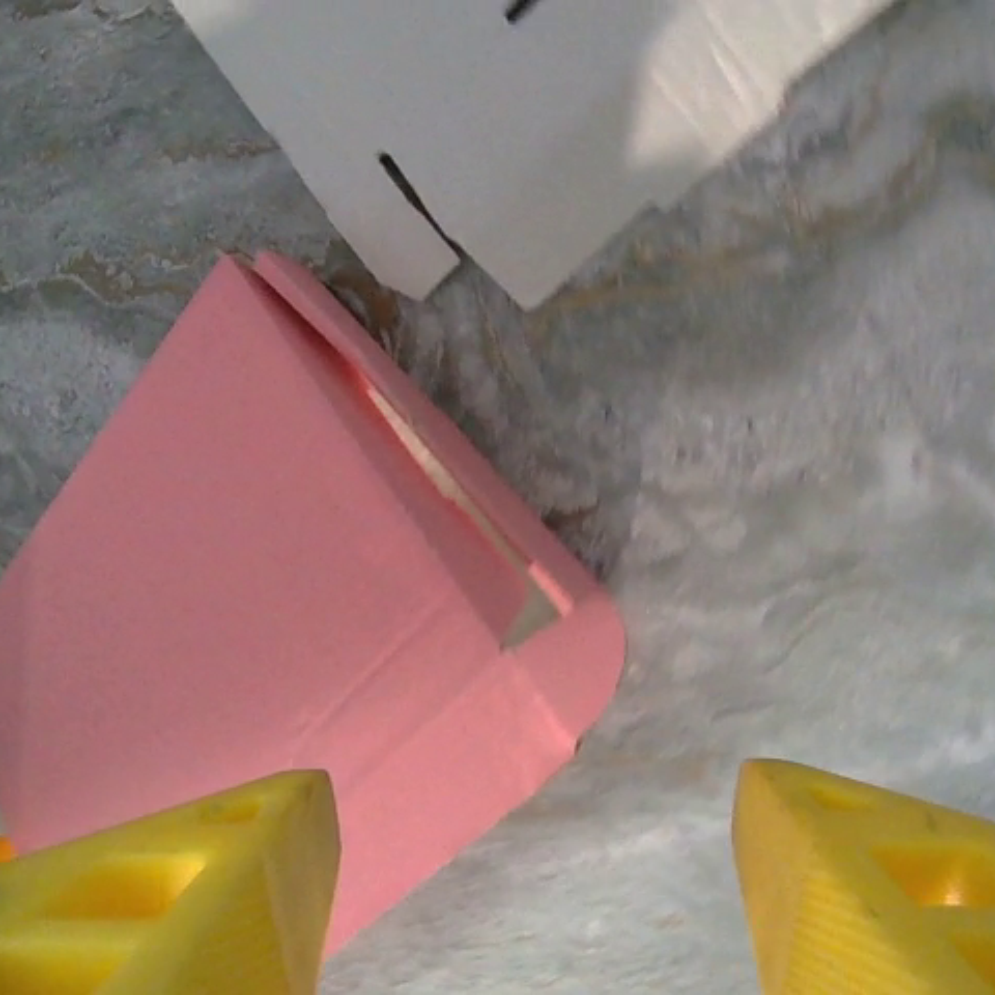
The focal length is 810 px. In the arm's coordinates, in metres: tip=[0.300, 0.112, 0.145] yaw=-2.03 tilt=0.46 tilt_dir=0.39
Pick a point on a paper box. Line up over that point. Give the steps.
Paper box: pixel (282, 575)
Where the gripper would land: (707, 562)
Error right in the image ≈ -0.098 m
Error up in the image ≈ 0.002 m
Image right, in the arm's axes = (cos(yaw), sin(yaw)) = (cos(-2.03), sin(-2.03)) = (-0.443, -0.896)
Image up, in the arm's axes = (-sin(yaw), cos(yaw)) = (0.896, -0.443)
Move = error right * image right + error up * image up = -0.098 * (-0.443, -0.896) + 0.002 * (0.896, -0.443) = (0.045, 0.087) m
New position = tip + move = (0.300, 0.112) + (0.045, 0.087) = (0.345, 0.199) m
Distance to move = sqrt(0.045^2 + 0.087^2) = 0.098 m
Lined up to begin with (within 0.02 m)? 0.098 >= 0.02, so no
